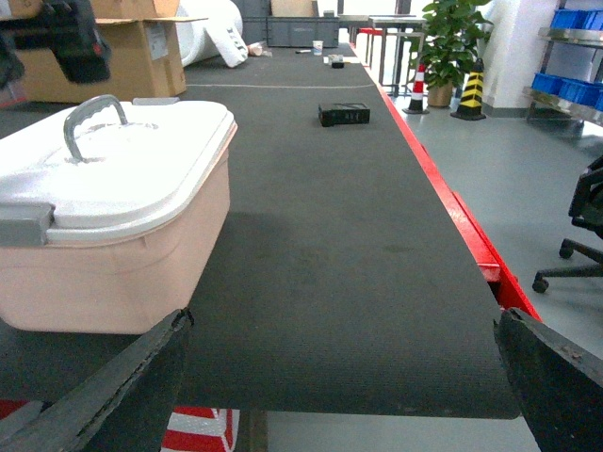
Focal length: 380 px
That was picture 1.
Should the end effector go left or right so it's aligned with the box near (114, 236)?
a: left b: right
a
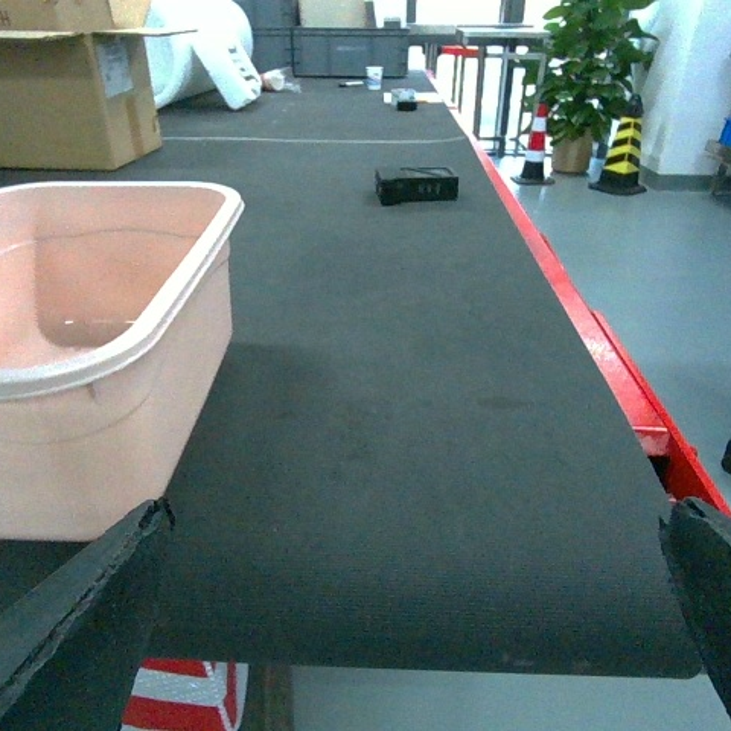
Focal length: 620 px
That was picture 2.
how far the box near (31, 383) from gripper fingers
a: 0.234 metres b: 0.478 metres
a
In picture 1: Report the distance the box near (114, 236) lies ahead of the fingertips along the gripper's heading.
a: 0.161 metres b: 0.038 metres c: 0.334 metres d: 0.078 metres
a
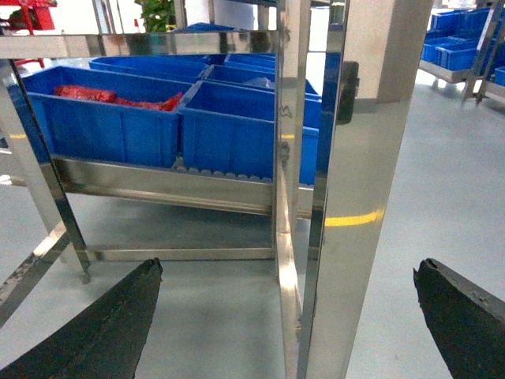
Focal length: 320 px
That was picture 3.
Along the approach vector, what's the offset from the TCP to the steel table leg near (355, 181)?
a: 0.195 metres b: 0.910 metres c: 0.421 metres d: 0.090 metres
d
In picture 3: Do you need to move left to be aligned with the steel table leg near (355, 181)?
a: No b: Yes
a
